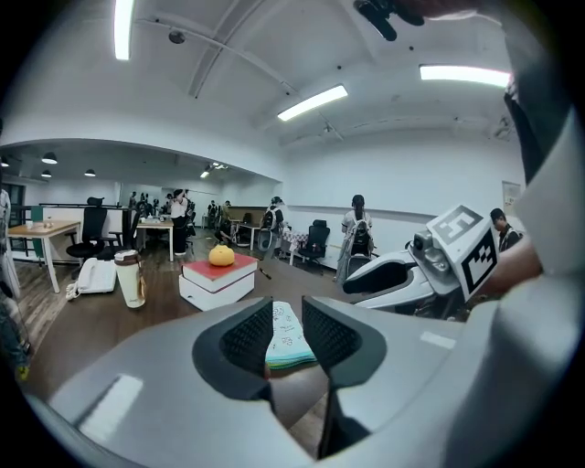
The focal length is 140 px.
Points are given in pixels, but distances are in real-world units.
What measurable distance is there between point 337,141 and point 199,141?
306.3cm

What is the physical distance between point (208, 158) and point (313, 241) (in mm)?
2949

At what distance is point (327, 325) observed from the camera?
7.7cm

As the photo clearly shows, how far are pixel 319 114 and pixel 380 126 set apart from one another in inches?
50.39

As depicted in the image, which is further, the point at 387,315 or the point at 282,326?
the point at 282,326

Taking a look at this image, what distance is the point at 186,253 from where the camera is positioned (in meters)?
2.794

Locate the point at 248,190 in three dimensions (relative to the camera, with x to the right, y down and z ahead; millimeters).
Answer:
(-1610, -1597, 5119)

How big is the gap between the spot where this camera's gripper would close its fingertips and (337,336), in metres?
0.049

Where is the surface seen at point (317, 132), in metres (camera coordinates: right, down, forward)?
(0.660, -2.327, 2.809)

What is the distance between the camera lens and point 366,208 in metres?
2.613

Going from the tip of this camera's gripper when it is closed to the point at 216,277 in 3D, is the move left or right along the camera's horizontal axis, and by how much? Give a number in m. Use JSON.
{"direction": "left", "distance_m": 0.230}

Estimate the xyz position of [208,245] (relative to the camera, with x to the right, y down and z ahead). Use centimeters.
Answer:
(-249.7, 43.1, 390.2)

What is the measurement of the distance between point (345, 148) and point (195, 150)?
322.4 cm

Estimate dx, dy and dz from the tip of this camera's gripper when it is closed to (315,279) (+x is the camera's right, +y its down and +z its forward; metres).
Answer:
(0.151, 0.238, 0.695)

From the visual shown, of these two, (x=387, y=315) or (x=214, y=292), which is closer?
(x=387, y=315)

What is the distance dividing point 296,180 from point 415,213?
9.614 ft

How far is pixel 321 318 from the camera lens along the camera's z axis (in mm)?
84

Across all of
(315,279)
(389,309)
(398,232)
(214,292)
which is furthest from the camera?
(398,232)

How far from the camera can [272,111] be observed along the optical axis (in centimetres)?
242.9

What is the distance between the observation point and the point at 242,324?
72 mm

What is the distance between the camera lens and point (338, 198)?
299.5cm

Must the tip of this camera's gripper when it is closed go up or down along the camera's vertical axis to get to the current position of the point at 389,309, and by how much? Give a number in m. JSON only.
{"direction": "down", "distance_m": 0.036}

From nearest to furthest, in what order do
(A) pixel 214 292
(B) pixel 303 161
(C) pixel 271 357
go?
1. (C) pixel 271 357
2. (A) pixel 214 292
3. (B) pixel 303 161

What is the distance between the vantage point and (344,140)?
2.804 metres

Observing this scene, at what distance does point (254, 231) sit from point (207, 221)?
276.8cm

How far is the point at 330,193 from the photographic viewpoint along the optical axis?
3.115 m

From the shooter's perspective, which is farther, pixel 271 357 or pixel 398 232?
pixel 398 232
